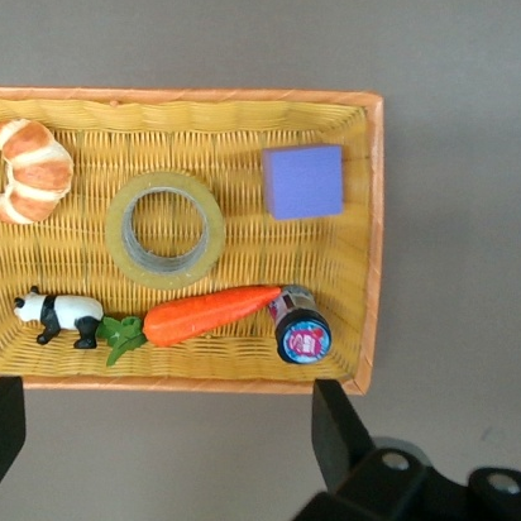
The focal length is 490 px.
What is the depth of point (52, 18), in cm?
46.5
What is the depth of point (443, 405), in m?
0.547
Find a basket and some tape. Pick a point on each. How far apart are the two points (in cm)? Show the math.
Basket: pixel (208, 134), depth: about 48.5 cm
Tape: pixel (148, 268), depth: about 46.4 cm
Gap in the image plane: about 14.2 cm
Depth gap = 48.5 - 46.4 = 2.1 cm
Total distance = sqrt(gap in the image plane^2 + depth gap^2) = sqrt(14.2^2 + 2.1^2) = 14.4 cm
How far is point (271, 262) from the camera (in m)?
0.509
